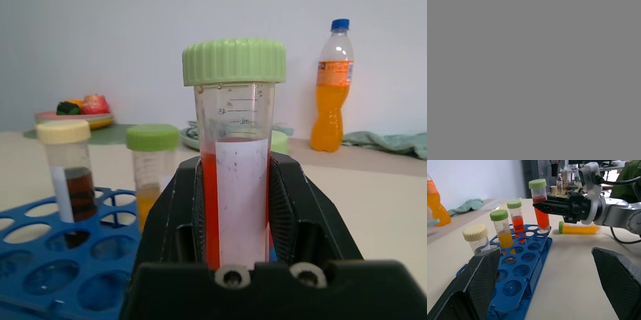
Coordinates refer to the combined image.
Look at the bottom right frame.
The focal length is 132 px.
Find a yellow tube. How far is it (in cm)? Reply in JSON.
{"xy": [577, 228], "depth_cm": 37.8}
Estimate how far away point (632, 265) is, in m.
0.067
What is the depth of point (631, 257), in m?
0.271
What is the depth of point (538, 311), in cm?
19.7
